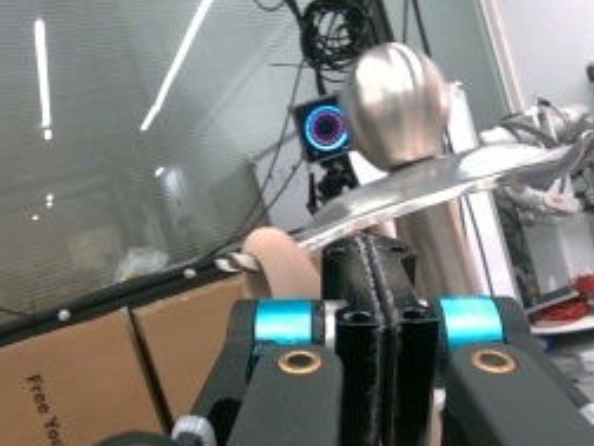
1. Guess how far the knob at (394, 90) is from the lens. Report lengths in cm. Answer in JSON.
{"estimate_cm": 14.4}
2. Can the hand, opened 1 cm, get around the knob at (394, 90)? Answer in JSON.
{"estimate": false}
